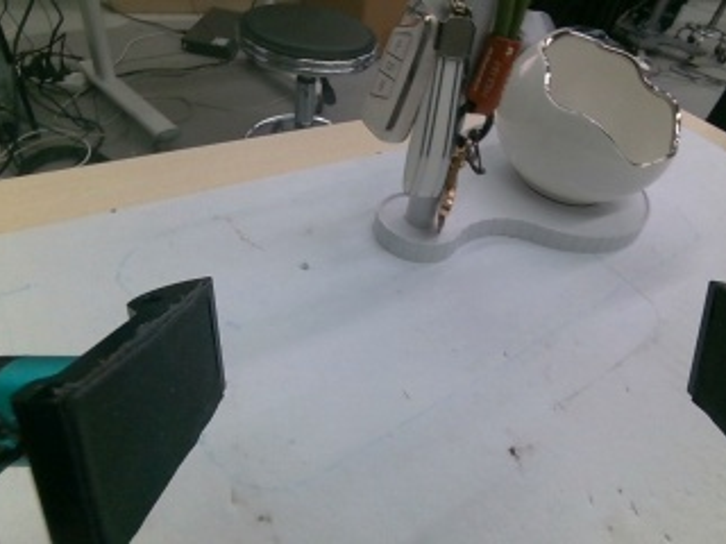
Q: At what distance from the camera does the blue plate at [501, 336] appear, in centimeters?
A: Blue plate not found
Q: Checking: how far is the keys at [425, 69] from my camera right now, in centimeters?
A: 24.0
